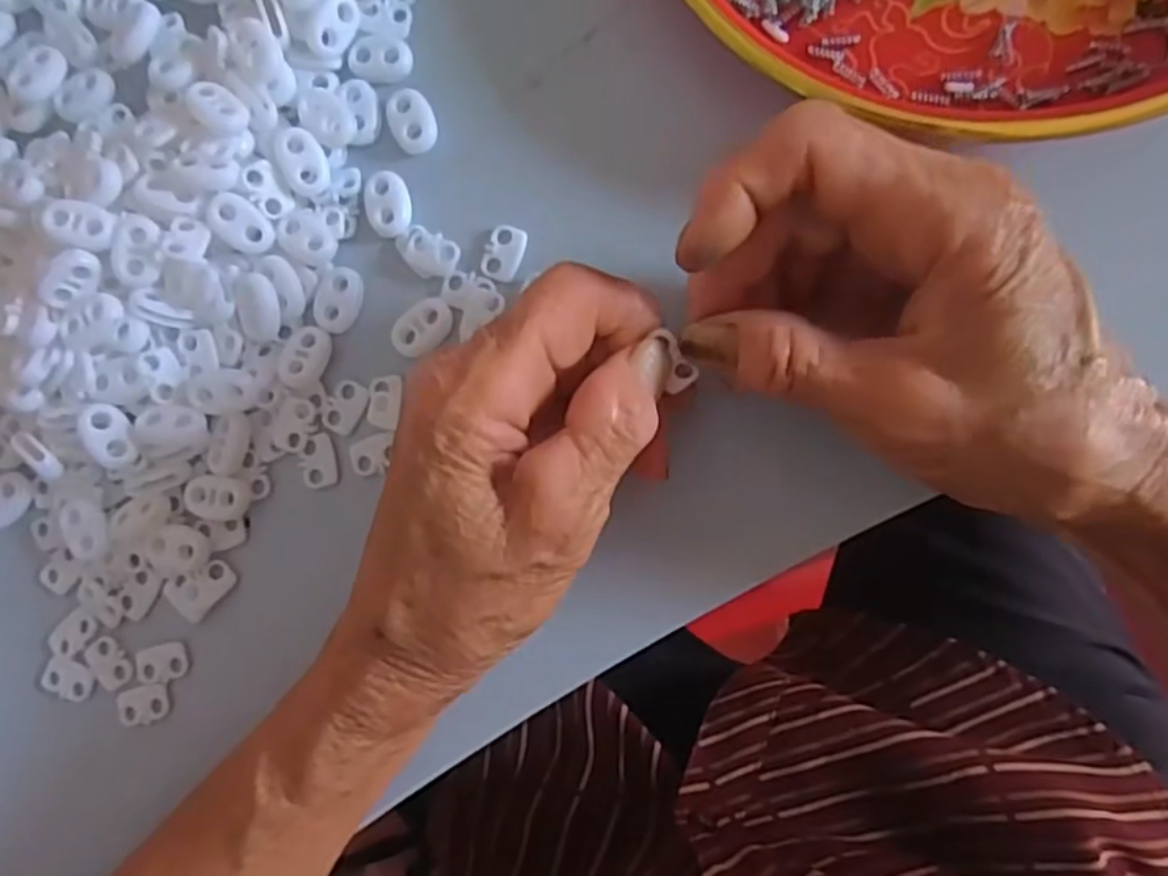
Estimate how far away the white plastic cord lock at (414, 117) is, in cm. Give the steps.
Edges: (411, 89), (411, 155)
Physical span ≈ 2.2 cm
Span in pixels = 155 − 89 = 66 px
Focal length ≈ 790 px
Depth = focal length × physical span ÷ span in pixels = 790 × 2.2 ÷ 66 = 26.3 cm
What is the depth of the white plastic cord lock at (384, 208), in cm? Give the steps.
Edges: (387, 170), (387, 238)
Physical span ≈ 2.3 cm
Span in pixels = 238 − 170 = 68 px
Depth = focal length × physical span ÷ span in pixels = 790 × 2.3 ÷ 68 = 26.7 cm
